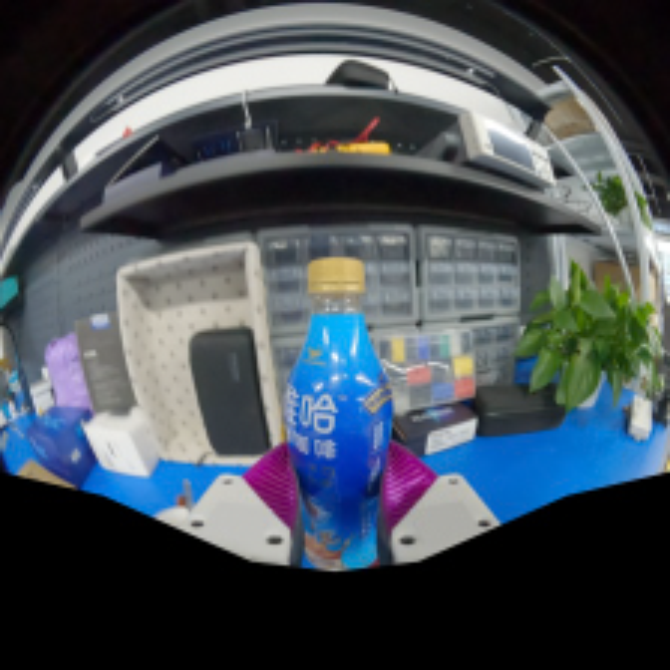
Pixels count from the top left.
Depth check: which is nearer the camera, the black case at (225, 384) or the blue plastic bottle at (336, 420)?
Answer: The blue plastic bottle.
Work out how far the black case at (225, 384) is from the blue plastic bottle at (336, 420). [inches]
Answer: Approximately 12.3 inches.
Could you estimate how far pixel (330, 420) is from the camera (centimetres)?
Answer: Approximately 9.4 centimetres.
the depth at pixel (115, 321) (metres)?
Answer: Approximately 0.359 metres.
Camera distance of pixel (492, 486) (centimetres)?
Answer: Approximately 27.9 centimetres.
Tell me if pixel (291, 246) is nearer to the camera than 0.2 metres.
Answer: No.
